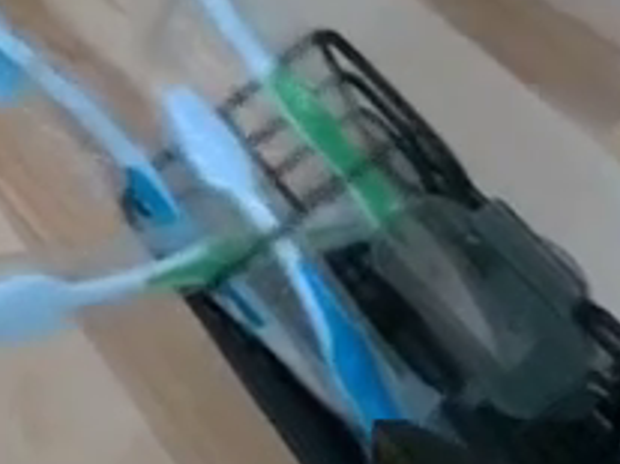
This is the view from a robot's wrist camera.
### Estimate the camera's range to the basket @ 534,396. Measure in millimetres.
roughly 229 mm

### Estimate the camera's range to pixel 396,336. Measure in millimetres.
roughly 256 mm

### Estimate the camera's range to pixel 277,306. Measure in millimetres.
roughly 254 mm

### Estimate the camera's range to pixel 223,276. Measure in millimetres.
roughly 249 mm

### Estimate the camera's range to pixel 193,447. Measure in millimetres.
roughly 341 mm

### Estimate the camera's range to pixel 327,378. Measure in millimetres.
roughly 255 mm

